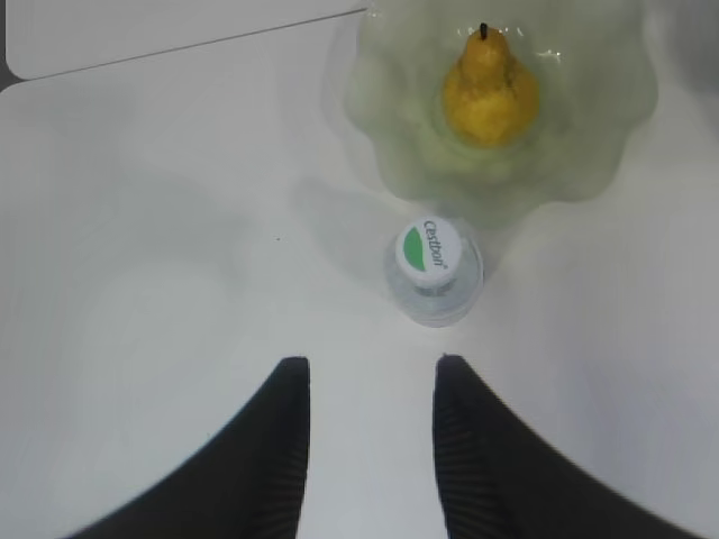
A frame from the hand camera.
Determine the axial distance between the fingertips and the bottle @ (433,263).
0.137 metres forward.
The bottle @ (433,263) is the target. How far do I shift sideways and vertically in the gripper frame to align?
Shift 0.031 metres right and 0.025 metres down.
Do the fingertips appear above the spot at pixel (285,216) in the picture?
No.
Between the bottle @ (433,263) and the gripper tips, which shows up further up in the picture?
In the picture, the bottle @ (433,263) appears further up.
